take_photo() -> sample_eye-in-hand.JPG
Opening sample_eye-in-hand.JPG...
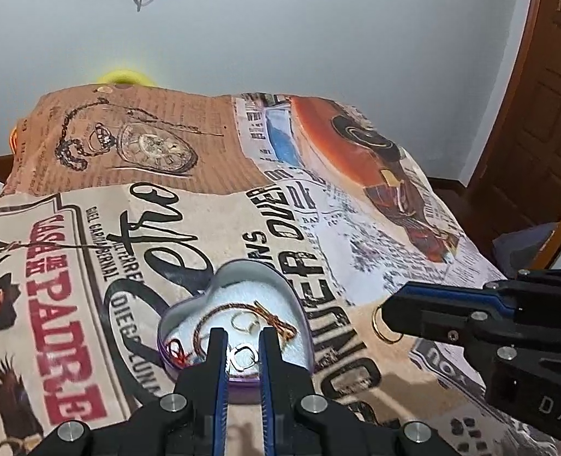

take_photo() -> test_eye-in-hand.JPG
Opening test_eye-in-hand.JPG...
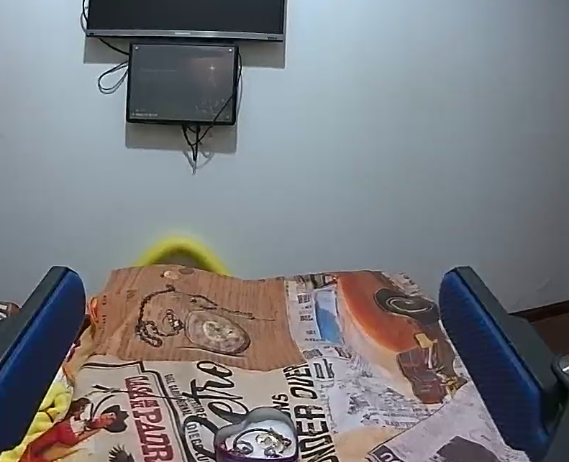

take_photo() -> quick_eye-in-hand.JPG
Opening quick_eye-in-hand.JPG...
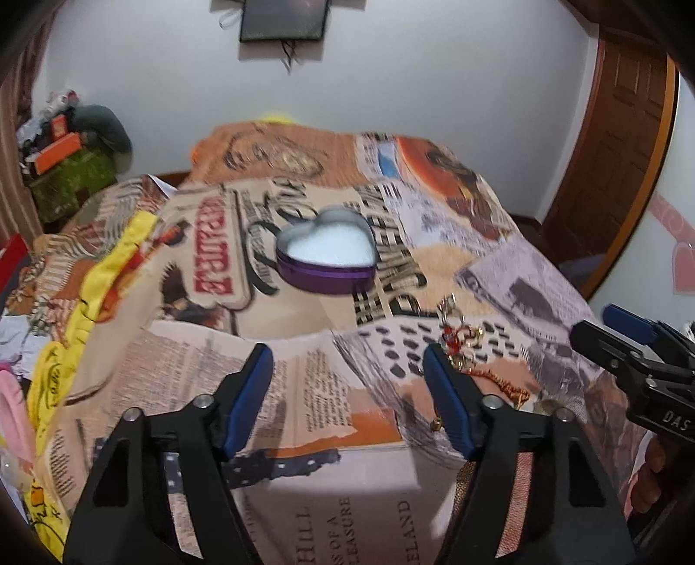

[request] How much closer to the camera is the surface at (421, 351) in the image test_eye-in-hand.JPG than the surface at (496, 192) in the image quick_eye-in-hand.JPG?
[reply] 825 mm
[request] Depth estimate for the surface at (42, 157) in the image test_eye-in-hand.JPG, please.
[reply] approx. 1506 mm
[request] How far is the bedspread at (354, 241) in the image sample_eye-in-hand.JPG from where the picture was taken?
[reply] approx. 340 mm
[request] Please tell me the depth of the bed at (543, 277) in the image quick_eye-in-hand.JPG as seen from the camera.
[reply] approx. 330 mm
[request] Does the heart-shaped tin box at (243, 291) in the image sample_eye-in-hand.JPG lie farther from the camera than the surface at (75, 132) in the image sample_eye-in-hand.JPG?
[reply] no
